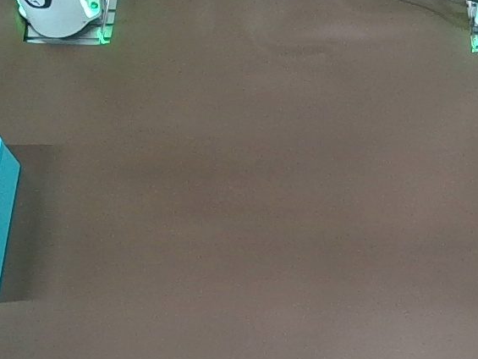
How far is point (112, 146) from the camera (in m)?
1.166
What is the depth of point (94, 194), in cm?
113.3
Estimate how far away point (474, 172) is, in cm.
114.4
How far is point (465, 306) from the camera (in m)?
1.057
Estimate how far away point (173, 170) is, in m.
1.150
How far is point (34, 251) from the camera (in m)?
1.094
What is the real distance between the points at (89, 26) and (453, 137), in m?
0.862
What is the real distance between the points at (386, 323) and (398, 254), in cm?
14.2
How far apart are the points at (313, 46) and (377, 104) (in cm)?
19.7
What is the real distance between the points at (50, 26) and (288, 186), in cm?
64.7
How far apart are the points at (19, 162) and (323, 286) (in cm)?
68.1
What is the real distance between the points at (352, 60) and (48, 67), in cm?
67.6
